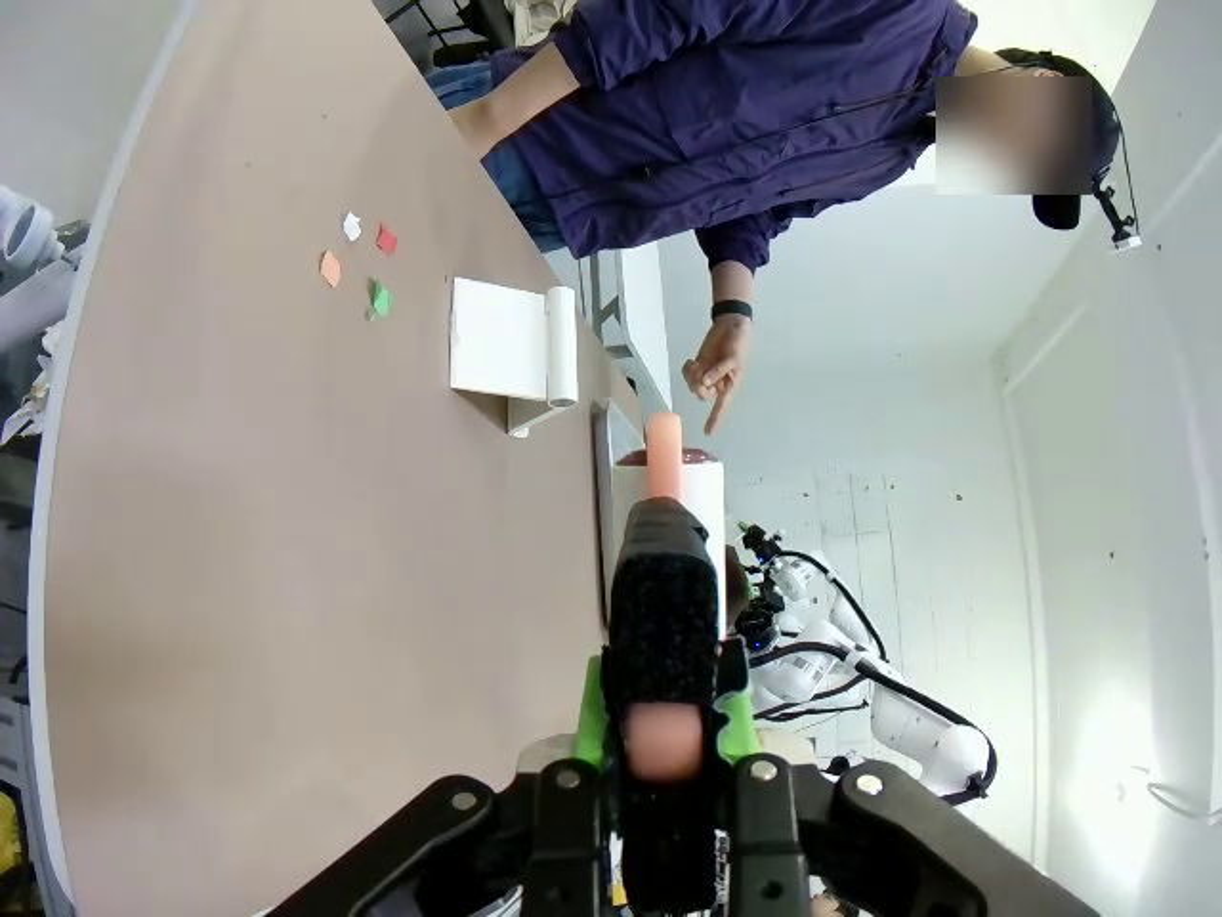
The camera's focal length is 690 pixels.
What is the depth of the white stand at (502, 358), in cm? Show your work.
Actual span ≈ 10.7 cm
Edges: (451, 358), (575, 358)
Span in the image = 575 - 451 = 124 px
Distance = focal length * actual span / span in the image = 690 * 10.7 / 124 = 59.5 cm
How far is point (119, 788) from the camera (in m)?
0.201
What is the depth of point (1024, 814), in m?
3.140
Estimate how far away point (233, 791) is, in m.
0.263
